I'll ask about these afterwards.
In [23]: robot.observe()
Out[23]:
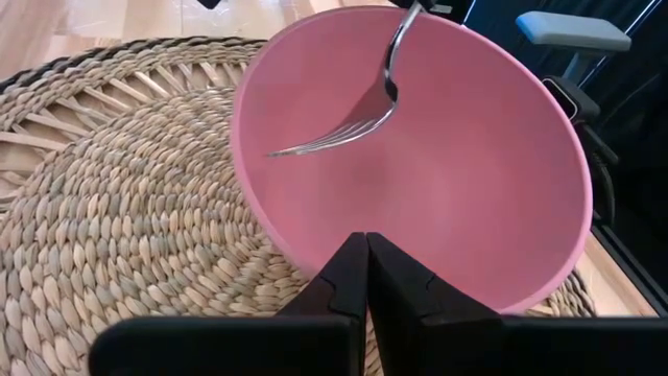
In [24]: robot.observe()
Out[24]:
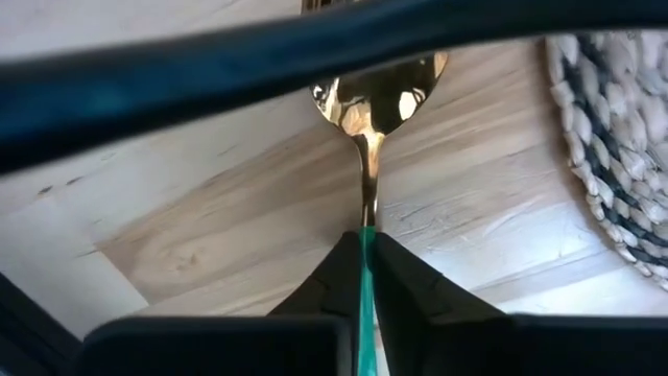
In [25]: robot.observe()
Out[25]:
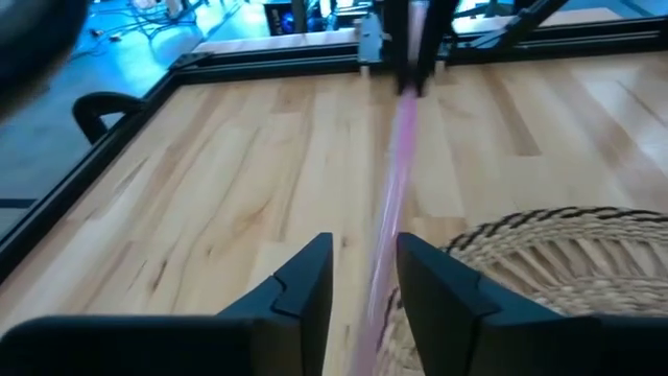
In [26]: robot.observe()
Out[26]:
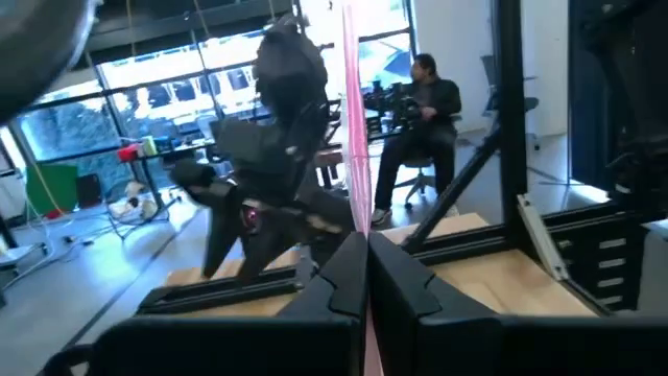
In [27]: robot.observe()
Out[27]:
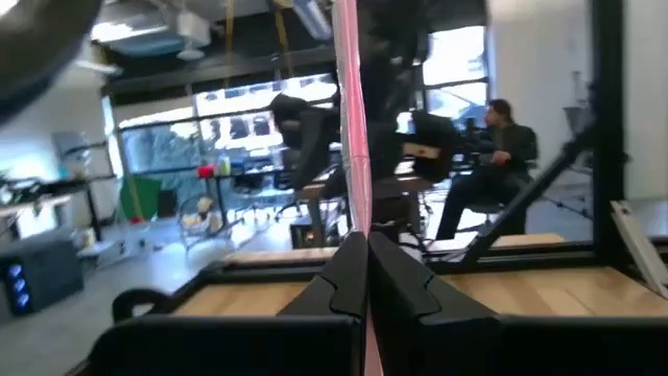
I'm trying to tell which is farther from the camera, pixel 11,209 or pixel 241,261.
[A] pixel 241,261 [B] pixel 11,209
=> [B] pixel 11,209
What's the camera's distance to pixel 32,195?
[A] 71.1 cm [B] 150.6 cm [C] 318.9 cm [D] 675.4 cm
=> [C] 318.9 cm
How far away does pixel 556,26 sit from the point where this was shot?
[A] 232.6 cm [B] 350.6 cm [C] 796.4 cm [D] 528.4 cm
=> [B] 350.6 cm
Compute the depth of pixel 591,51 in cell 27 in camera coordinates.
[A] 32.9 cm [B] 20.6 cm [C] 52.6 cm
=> [C] 52.6 cm
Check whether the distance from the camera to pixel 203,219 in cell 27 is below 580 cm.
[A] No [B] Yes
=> [B] Yes
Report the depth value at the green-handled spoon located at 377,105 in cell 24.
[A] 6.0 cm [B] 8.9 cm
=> [B] 8.9 cm
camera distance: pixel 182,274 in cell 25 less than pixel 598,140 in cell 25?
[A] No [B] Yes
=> [B] Yes
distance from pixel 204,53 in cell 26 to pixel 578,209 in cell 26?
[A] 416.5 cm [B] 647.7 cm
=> [A] 416.5 cm
